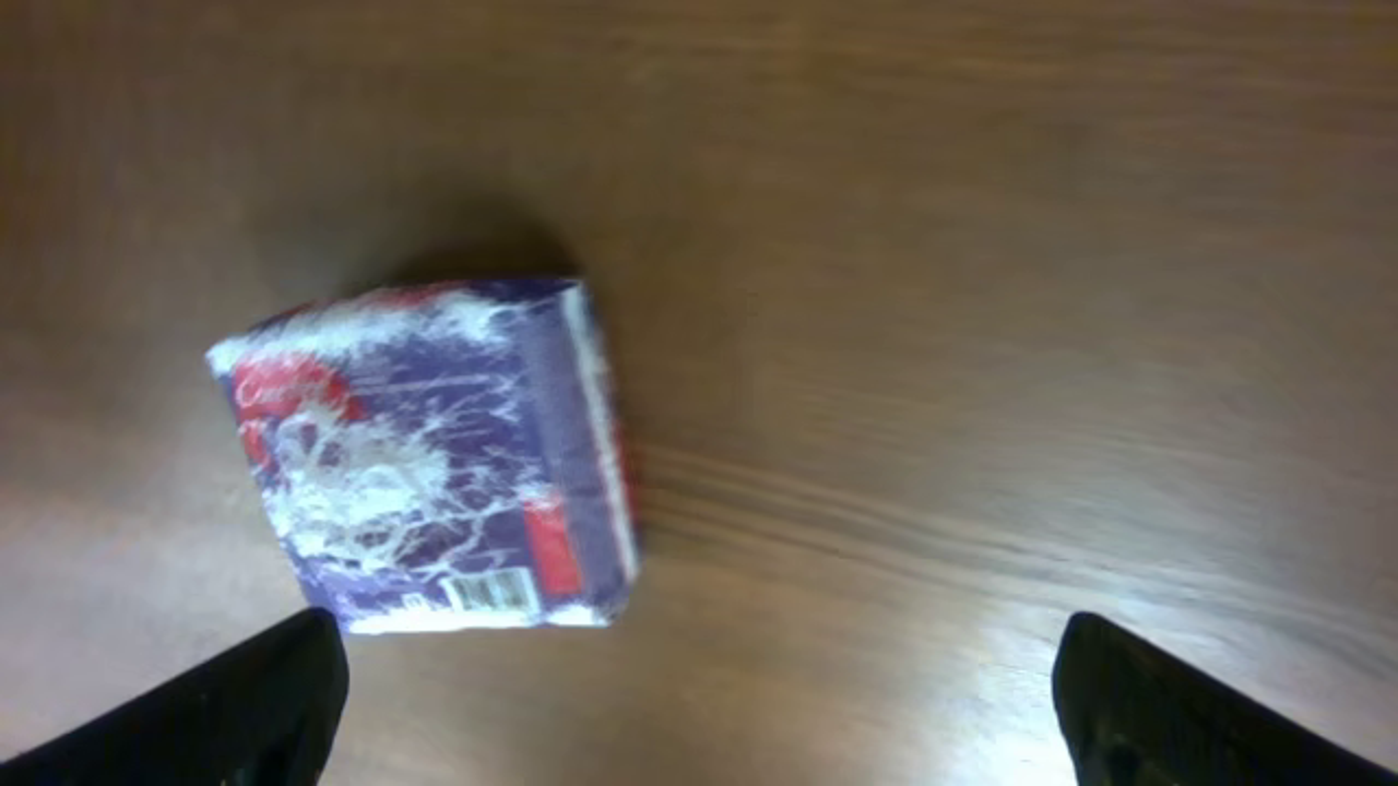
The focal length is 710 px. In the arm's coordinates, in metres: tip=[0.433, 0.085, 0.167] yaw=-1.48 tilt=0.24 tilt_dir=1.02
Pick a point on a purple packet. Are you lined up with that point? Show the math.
Purple packet: pixel (420, 396)
Where the gripper would land: (787, 356)
Error right in the picture ≈ -0.112 m
Error up in the picture ≈ -0.005 m
Picture right, in the arm's axes = (cos(yaw), sin(yaw)) = (cos(-1.48), sin(-1.48)) = (0.091, -0.996)
Picture up, in the arm's axes = (-sin(yaw), cos(yaw)) = (0.996, 0.091)
Move = error right × picture right + error up × picture up = -0.112 × (0.091, -0.996) + (-0.005) × (0.996, 0.091) = (-0.015, 0.111) m
New position = tip + move = (0.433, 0.085) + (-0.015, 0.111) = (0.418, 0.196) m
Length of the move = √((-0.015)² + 0.111²) = 0.112 m
Lined up (within 0.02 m)? 0.112 ≥ 0.02, so no
